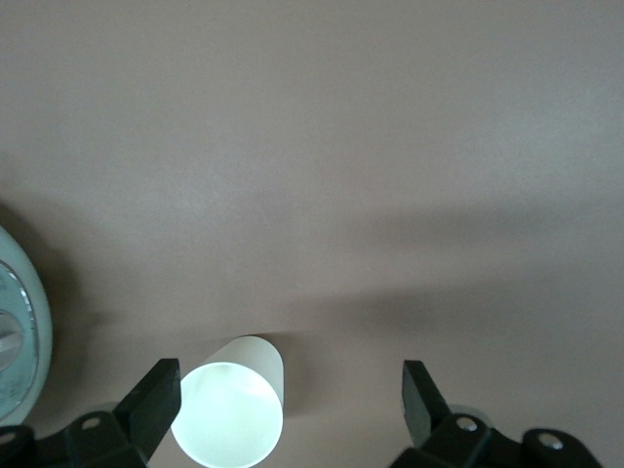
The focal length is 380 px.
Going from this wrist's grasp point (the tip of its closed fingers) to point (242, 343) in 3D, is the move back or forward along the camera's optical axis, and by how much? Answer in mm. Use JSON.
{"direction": "forward", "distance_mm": 141}

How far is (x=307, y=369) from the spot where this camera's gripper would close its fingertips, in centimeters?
17.5

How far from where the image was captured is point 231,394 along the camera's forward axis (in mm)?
329

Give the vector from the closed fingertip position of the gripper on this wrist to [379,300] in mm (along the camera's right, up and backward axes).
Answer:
(66, 9, -159)

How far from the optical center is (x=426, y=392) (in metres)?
0.123

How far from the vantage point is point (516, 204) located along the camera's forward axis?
312 millimetres

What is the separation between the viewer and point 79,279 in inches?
13.12

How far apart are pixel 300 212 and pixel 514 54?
0.707 feet

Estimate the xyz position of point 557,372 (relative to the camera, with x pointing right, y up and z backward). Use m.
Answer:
(0.208, -0.116, -0.322)

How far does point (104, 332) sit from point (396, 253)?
268 millimetres

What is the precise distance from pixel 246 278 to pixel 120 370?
0.474 feet

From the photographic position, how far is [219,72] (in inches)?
12.37

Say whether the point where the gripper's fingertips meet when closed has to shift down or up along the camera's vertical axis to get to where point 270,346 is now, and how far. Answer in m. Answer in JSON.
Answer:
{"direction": "down", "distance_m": 0.031}

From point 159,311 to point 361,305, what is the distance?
177 millimetres

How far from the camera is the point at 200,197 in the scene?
32.3 centimetres

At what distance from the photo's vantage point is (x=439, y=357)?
0.325 meters

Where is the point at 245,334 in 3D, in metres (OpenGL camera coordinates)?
(-0.061, -0.085, -0.331)

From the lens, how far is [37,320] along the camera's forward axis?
0.291 metres

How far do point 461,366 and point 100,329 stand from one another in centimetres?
32.0

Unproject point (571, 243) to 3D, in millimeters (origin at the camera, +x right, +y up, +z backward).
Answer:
(214, -4, -313)

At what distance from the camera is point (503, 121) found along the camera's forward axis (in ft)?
1.009

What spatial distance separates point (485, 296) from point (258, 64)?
0.272 m

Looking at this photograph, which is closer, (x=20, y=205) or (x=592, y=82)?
(x=592, y=82)

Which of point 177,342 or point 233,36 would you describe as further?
point 177,342
